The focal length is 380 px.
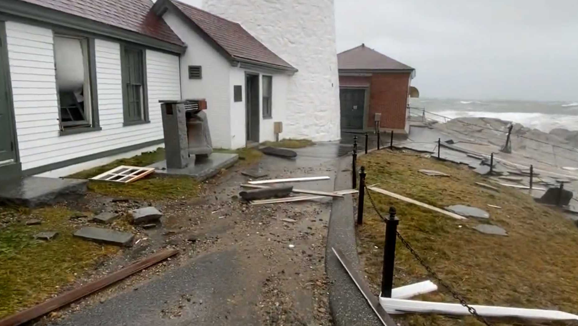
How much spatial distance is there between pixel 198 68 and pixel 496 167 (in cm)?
1052

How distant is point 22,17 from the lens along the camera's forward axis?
6.54 m

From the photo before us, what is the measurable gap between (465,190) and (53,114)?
9.01m

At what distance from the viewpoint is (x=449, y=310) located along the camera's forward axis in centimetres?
352

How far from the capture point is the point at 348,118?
2269 cm

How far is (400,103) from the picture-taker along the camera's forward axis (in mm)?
21357

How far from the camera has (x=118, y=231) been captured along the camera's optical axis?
5021 mm

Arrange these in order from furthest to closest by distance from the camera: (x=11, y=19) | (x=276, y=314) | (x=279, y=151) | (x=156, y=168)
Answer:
(x=279, y=151)
(x=156, y=168)
(x=11, y=19)
(x=276, y=314)

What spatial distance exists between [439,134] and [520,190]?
13.4m

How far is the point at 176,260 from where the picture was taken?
4479 millimetres

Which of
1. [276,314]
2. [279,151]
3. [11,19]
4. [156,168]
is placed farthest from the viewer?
[279,151]

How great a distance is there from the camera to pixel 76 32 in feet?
25.6

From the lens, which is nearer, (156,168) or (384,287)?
(384,287)

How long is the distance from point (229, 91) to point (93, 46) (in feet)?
13.5

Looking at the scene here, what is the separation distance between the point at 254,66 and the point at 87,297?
10.4 metres

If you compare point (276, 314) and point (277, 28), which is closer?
point (276, 314)

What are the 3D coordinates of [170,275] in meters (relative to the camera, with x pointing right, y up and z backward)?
(-1.27, -1.20, -4.11)

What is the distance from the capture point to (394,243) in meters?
3.52

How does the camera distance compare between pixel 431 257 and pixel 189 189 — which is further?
pixel 189 189

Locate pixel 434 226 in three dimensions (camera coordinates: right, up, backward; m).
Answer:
(2.33, -1.02, -6.12)

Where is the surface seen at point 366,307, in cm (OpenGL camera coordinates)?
(71, -133, -352)

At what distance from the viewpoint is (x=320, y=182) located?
8.58 m

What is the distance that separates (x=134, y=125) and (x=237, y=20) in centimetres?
824
